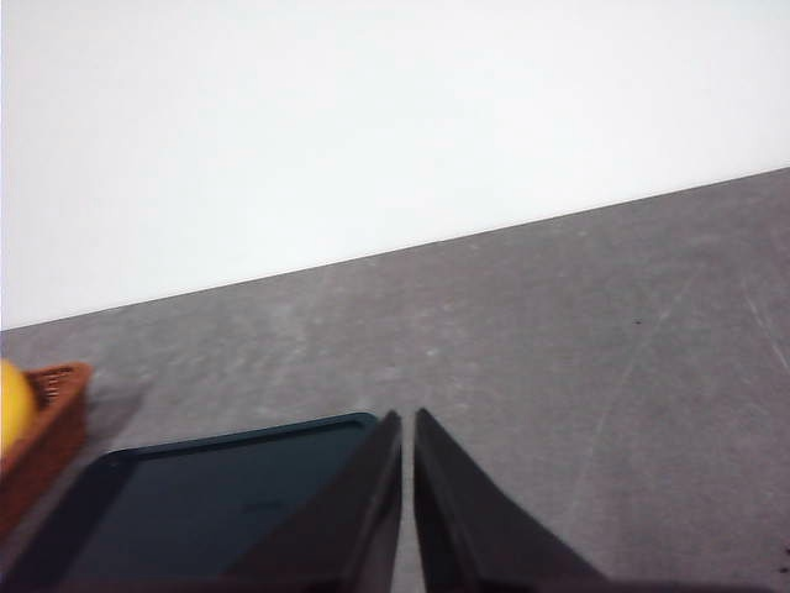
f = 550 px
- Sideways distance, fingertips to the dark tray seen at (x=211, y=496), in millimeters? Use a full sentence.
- Laterally, the dark tray seen at (x=211, y=496) lies away from the gripper tips by 147 millimeters to the left.
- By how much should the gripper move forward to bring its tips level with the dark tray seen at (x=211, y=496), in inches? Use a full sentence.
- The remaining forward travel before the fingers are even with the dark tray seen at (x=211, y=496) is 9.3 inches.
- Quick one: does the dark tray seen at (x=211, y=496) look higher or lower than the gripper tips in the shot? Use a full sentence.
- The dark tray seen at (x=211, y=496) is lower in the shot.
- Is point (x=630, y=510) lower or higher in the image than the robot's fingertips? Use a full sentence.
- Point (x=630, y=510) is lower in the image.
